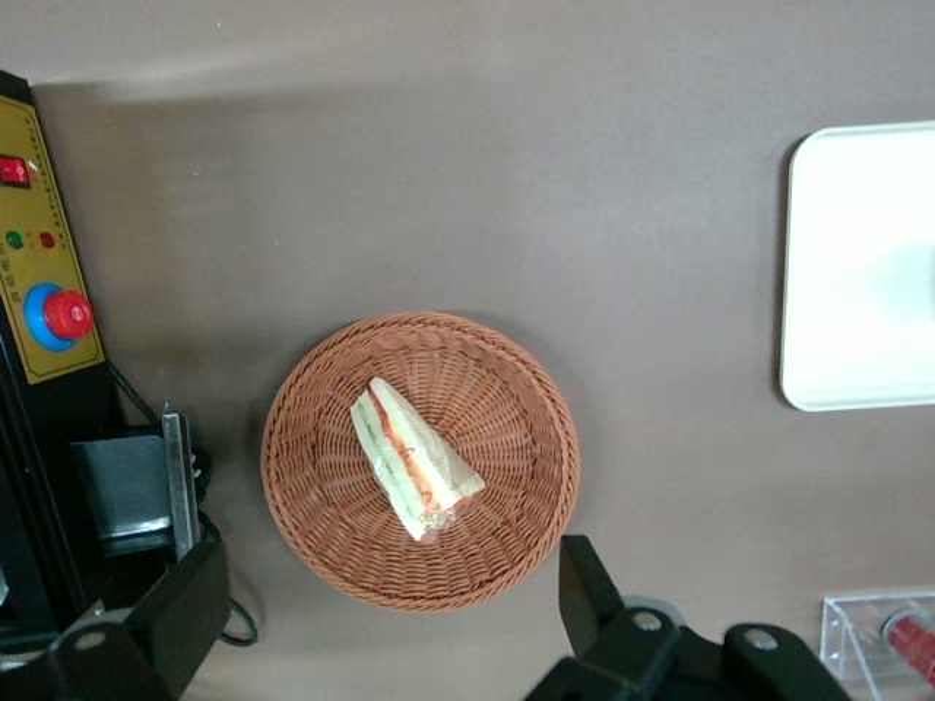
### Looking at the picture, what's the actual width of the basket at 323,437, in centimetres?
29.2 centimetres

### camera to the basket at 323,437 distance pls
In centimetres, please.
55.7 centimetres

